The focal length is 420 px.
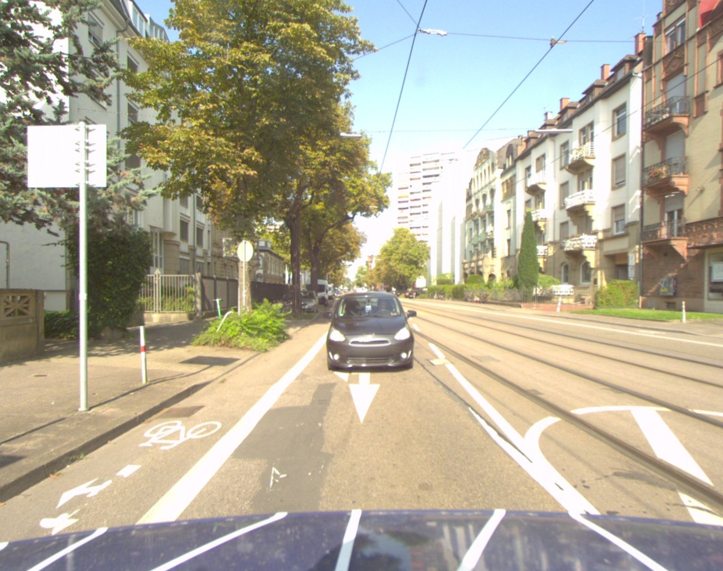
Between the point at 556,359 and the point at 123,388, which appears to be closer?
the point at 123,388

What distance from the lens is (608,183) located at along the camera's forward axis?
31804 mm

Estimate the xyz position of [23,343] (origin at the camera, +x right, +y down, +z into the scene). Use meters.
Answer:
(-6.79, 1.18, 8.39)

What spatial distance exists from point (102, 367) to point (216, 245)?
34.6 meters

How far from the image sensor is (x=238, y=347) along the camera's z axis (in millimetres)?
11100

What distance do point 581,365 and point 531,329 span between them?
7943 mm

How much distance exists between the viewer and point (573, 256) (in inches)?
1376

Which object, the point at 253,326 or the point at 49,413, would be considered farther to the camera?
the point at 253,326

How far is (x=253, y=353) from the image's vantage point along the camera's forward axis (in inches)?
428

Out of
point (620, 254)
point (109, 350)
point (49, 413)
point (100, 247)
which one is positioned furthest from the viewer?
point (620, 254)

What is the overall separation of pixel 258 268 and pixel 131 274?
48911 mm

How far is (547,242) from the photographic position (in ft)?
132

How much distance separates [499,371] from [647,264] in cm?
2505

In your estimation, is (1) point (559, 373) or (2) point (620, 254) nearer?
(1) point (559, 373)

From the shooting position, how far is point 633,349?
36.8ft

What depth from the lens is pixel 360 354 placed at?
24.4 feet

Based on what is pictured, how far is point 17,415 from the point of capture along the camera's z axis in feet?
17.5

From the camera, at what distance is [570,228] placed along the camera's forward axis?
37.0 metres

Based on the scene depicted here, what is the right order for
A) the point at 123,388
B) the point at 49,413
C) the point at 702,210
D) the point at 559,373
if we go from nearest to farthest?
the point at 49,413
the point at 123,388
the point at 559,373
the point at 702,210

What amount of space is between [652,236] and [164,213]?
32425 millimetres

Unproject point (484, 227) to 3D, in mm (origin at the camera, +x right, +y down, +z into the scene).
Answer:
(16710, -7832, 58446)

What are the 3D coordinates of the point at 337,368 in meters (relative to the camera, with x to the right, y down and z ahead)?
(-0.43, 1.50, 7.56)

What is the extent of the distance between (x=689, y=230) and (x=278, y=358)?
25.1 metres
